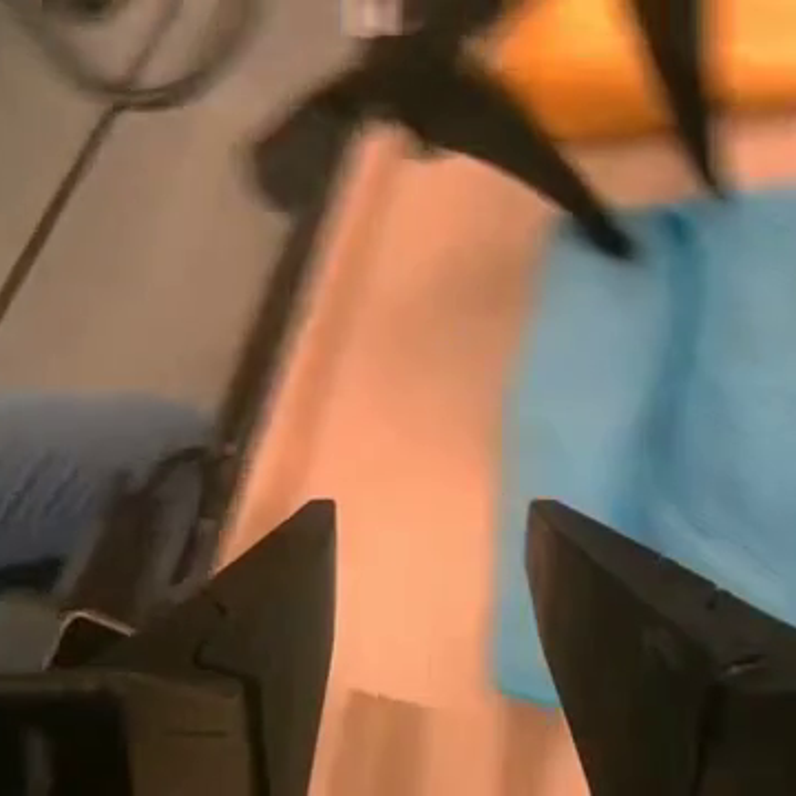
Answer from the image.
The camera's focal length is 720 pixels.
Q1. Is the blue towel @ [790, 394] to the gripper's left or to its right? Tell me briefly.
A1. I'm going with right.

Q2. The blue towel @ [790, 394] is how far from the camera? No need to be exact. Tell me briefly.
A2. That's 19 centimetres.

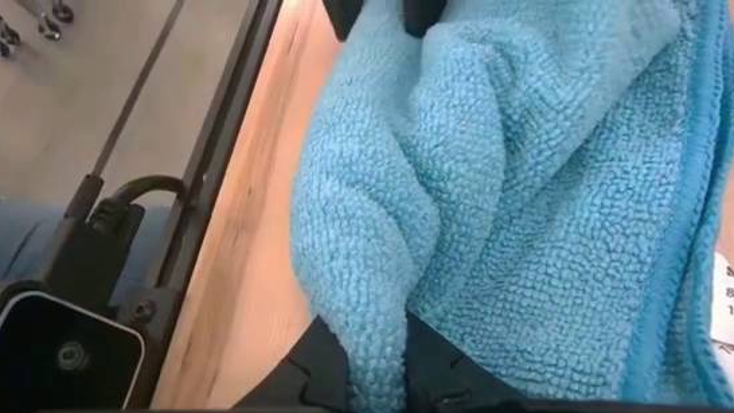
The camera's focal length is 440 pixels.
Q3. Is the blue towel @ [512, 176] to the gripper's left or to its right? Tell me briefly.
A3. I'm going with right.

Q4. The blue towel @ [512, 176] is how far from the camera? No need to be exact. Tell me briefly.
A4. That's 11 centimetres.

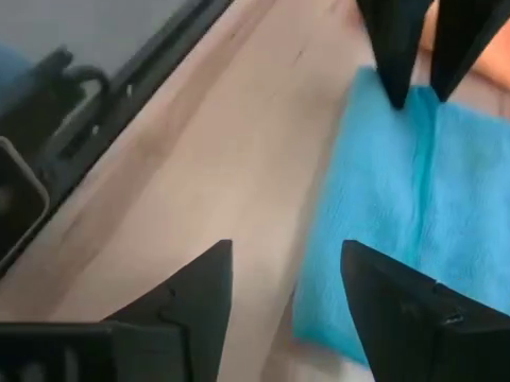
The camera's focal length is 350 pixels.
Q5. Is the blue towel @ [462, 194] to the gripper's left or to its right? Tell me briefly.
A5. I'm going with right.

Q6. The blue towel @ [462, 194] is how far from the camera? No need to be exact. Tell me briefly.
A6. That's 19 centimetres.

